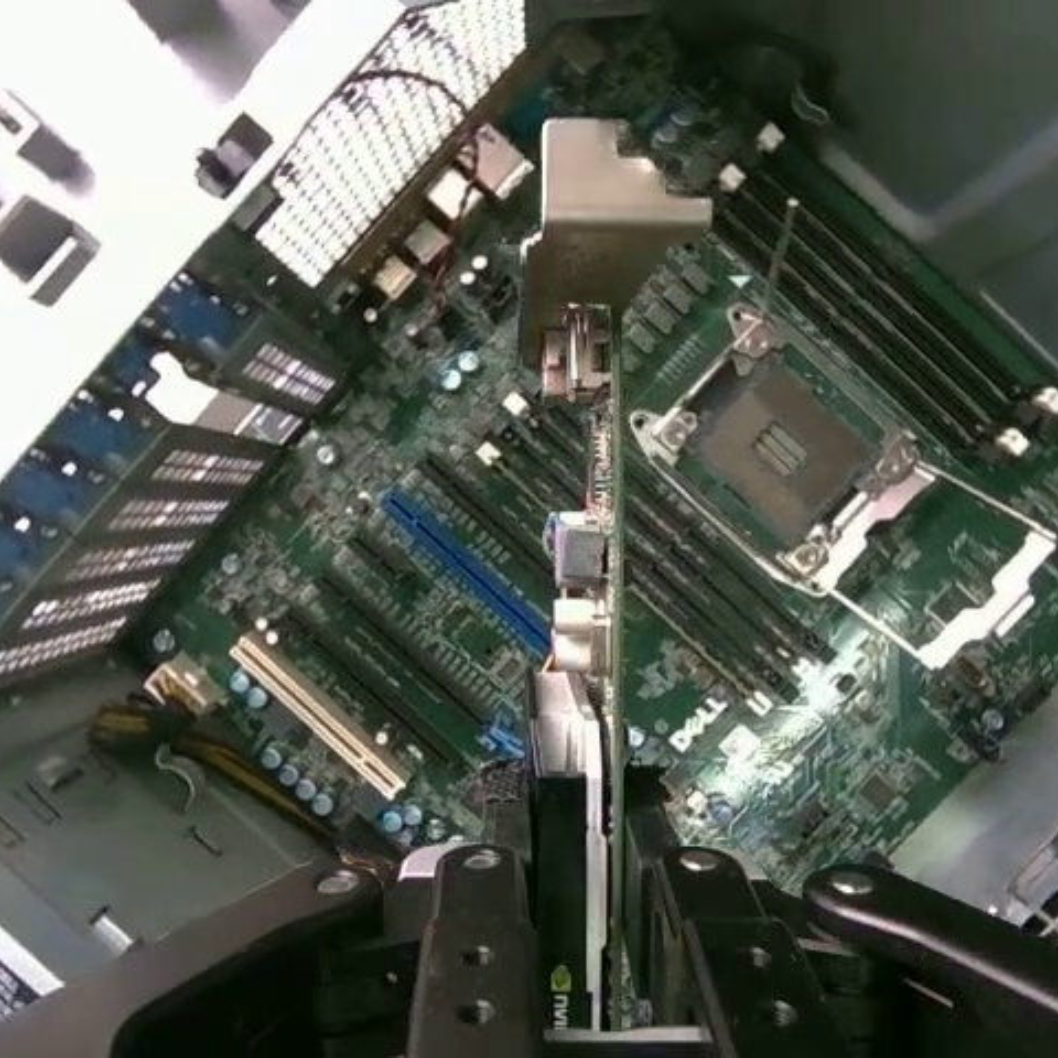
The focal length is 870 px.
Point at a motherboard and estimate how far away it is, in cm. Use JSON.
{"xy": [873, 563], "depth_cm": 33.7}
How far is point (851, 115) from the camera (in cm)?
30.1
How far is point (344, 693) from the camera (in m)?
0.34
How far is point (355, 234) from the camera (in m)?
0.30
